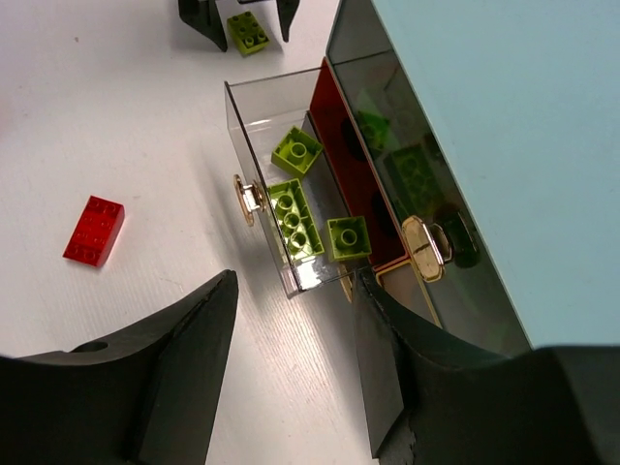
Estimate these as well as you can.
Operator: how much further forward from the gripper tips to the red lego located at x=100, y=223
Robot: About 153 mm
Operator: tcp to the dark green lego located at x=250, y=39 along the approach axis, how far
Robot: About 375 mm
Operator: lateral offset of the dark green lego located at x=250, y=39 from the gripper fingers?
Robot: Left by 66 mm
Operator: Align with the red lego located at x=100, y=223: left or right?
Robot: Left
